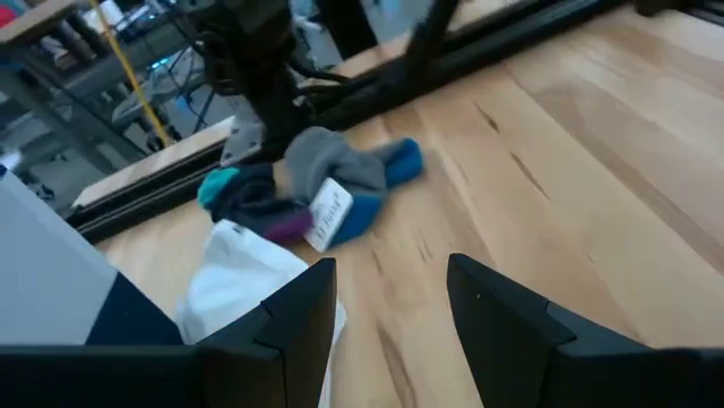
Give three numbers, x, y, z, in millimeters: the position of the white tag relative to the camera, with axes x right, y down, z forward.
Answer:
(-25, -2, 274)
